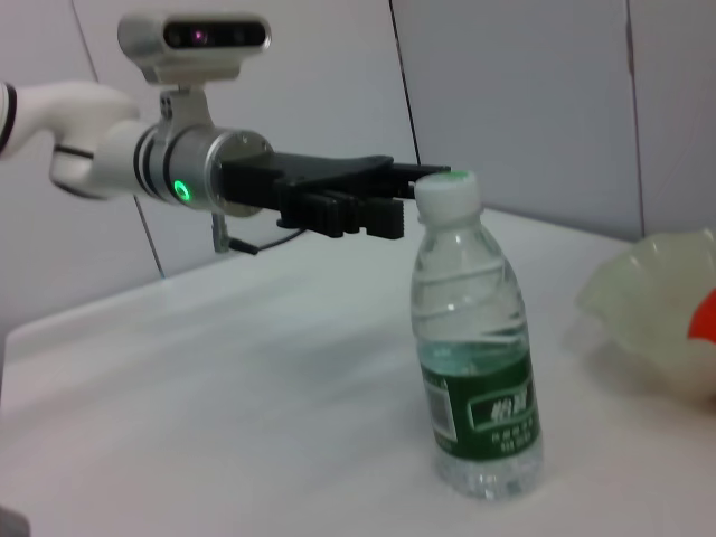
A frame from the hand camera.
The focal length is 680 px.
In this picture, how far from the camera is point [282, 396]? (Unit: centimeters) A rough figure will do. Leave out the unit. 53
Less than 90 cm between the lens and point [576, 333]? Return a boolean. True
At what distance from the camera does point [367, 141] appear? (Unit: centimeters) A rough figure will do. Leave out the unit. 96
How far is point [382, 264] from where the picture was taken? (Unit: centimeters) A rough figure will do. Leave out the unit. 77
